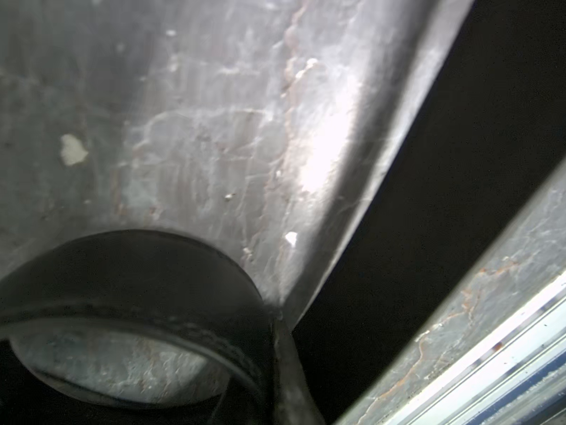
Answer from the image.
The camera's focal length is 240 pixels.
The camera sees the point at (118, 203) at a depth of 70 mm.
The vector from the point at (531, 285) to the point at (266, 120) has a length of 146 mm.
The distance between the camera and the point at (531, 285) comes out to 122 mm.
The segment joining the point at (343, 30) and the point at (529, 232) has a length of 110 mm.
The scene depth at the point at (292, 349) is 82 mm.
